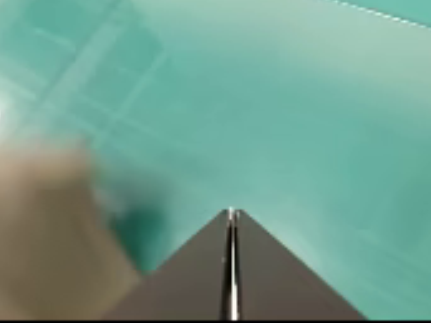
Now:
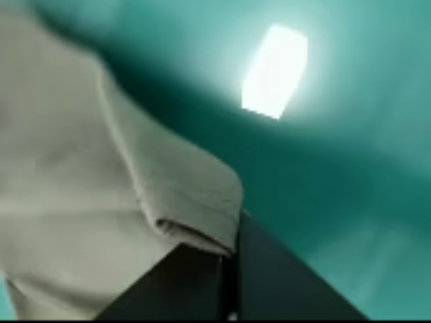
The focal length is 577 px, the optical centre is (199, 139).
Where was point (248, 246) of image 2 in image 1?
on the gripper
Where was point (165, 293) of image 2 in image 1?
on the gripper
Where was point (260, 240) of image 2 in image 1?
on the gripper
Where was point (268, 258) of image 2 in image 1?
on the gripper
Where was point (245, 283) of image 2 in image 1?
on the gripper
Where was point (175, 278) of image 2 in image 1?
on the gripper
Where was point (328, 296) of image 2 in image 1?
on the gripper
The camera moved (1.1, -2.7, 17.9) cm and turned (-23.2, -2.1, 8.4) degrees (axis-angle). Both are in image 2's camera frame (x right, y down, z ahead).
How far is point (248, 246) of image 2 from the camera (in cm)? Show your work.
In image 1: it moves with the camera, so can't triangulate
Depth by eye ≈ 14.0 cm
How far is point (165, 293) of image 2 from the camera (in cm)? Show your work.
In image 1: it moves with the camera, so can't triangulate
Depth by eye ≈ 11.3 cm
